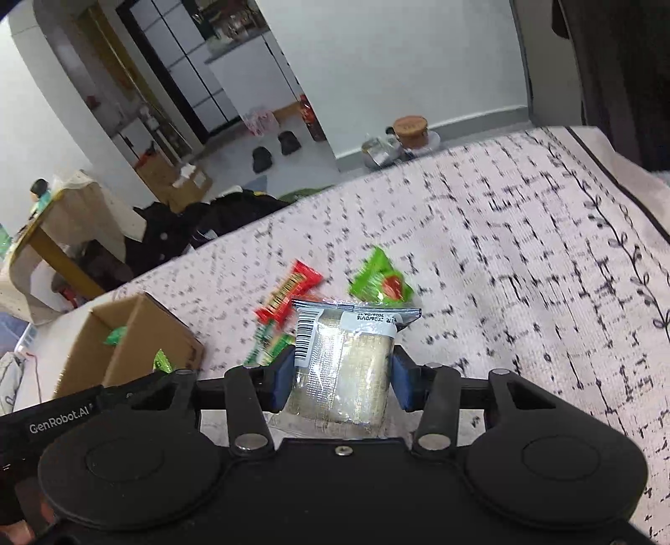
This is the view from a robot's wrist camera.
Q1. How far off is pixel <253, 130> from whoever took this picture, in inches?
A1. Pixel <253, 130> sits about 87.0 in away.

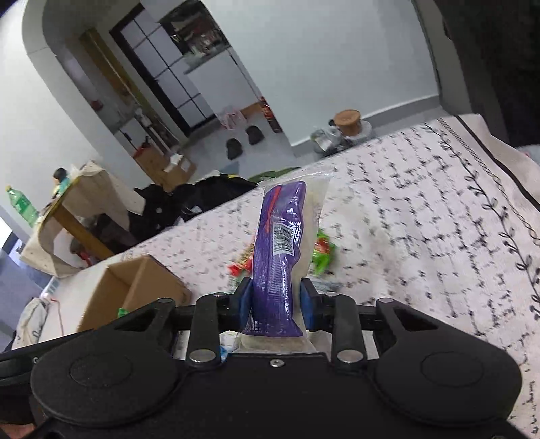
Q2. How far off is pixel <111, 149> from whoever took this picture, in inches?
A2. Pixel <111, 149> sits about 59.2 in away.

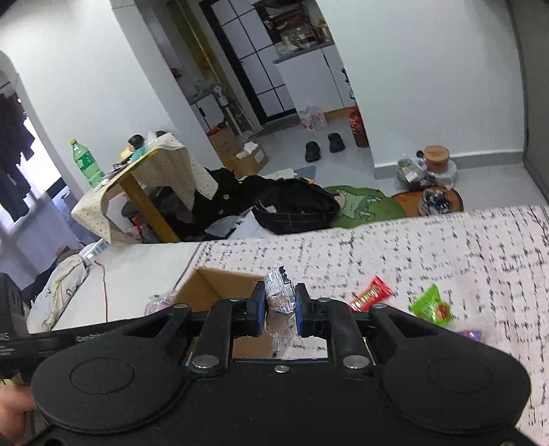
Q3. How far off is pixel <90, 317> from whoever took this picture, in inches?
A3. Pixel <90, 317> sits about 24.8 in away.

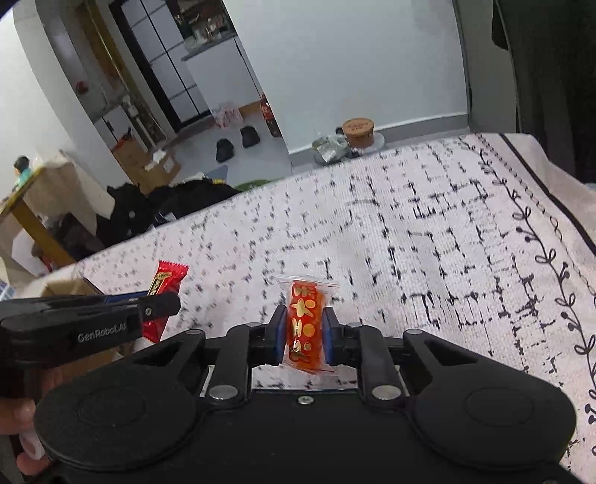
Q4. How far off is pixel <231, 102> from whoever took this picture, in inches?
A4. Pixel <231, 102> sits about 83.3 in away.

